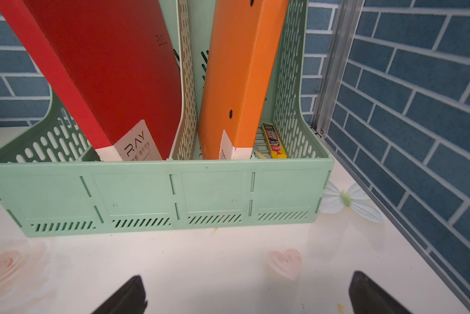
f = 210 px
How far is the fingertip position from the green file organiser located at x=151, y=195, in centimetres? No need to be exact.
15 centimetres
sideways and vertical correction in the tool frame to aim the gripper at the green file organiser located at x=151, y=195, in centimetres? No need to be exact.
left: 9 centimetres and down: 4 centimetres
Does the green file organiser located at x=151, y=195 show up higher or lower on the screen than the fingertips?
higher
